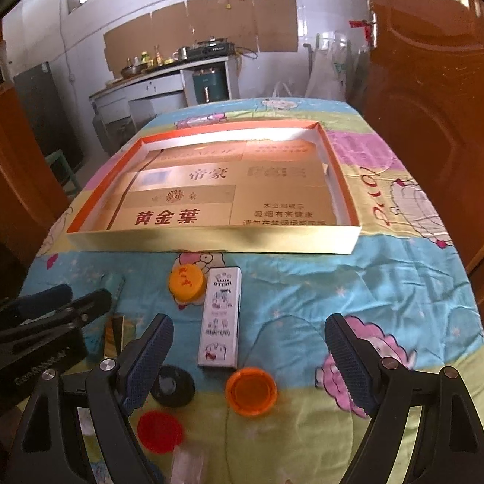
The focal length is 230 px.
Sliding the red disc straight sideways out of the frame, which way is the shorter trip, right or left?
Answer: left
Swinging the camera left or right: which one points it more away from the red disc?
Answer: right
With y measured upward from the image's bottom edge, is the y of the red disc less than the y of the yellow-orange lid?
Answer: yes
